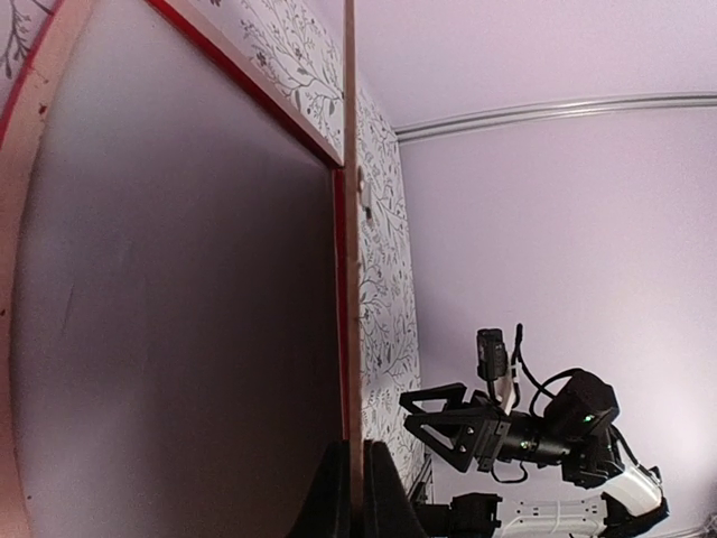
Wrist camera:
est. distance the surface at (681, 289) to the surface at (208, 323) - 0.886 m
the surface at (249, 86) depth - 0.257 m
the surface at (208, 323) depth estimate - 0.210 m
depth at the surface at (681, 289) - 0.613 m
